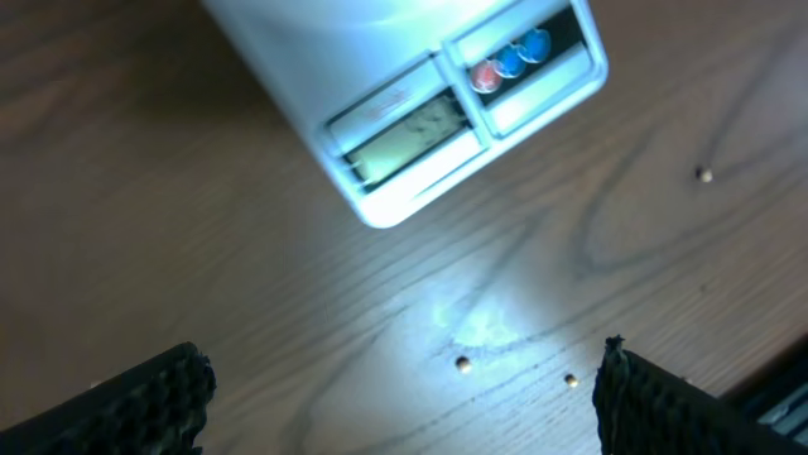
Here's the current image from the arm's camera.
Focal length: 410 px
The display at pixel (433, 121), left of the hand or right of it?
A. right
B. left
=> A
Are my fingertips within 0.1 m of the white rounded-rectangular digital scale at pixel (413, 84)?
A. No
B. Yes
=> A
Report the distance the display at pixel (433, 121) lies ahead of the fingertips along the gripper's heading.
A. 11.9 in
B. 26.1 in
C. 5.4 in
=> C
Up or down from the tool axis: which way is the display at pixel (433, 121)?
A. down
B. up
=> B
